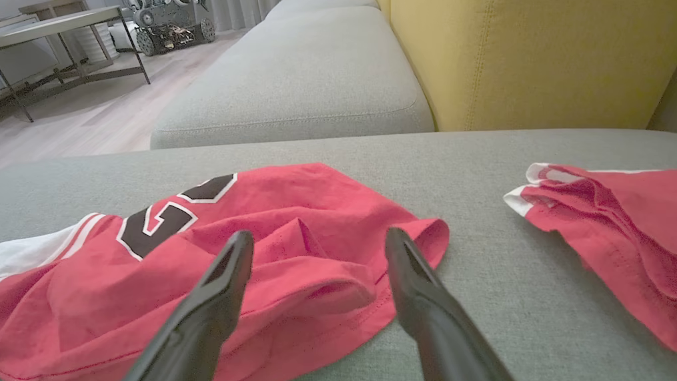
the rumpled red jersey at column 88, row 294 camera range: 6.0 inches
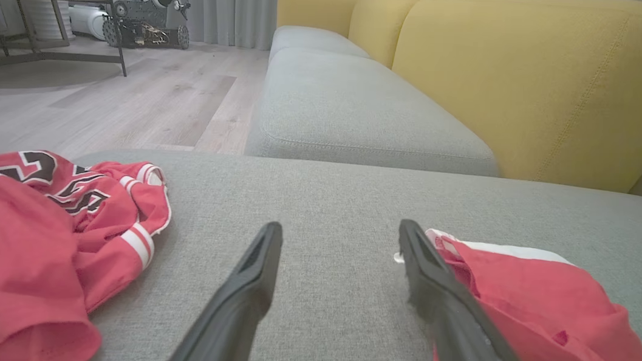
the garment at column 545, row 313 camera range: 6.4 inches
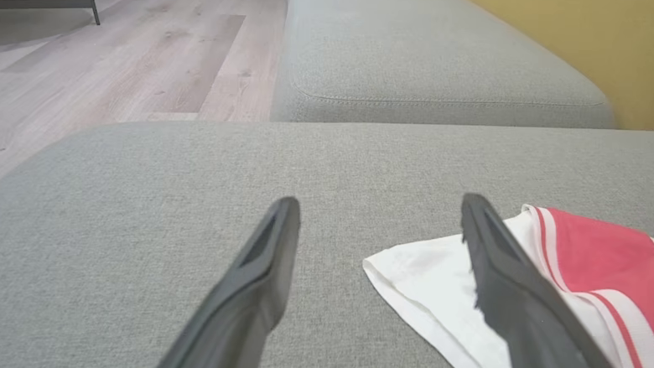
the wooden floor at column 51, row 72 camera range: 59.6 inches
